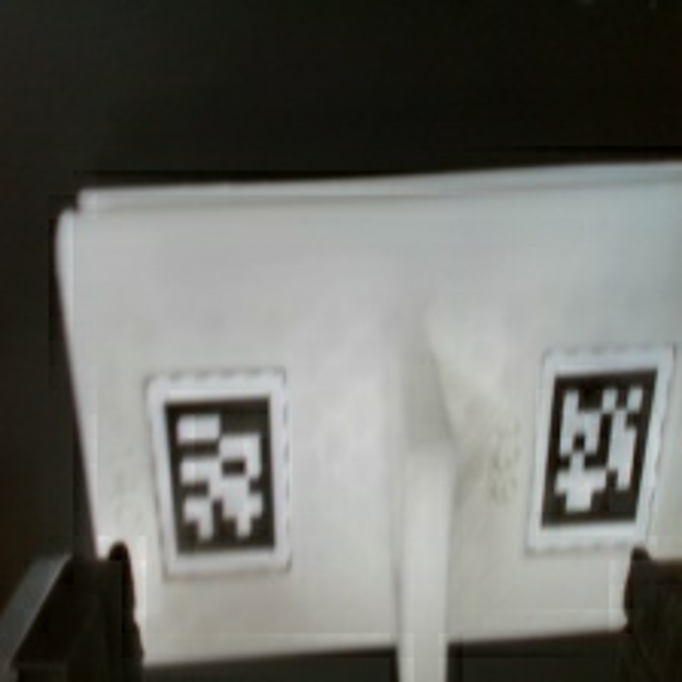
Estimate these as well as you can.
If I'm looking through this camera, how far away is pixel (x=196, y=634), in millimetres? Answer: Along the camera's viewing axis, pixel (x=196, y=634) is 102 mm out.
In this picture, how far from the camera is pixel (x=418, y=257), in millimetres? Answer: The range from the camera to pixel (x=418, y=257) is 86 mm.
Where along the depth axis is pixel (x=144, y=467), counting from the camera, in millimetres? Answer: The camera is separated from pixel (x=144, y=467) by 93 mm.
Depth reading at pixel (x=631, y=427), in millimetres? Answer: Pixel (x=631, y=427) sits 94 mm from the camera.
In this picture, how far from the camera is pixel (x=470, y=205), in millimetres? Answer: The camera sees pixel (x=470, y=205) at a depth of 84 mm.
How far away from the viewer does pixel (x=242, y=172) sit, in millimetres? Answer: The distance between the lens and pixel (x=242, y=172) is 94 mm.
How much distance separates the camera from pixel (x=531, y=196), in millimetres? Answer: Pixel (x=531, y=196) appears at a camera distance of 84 mm.
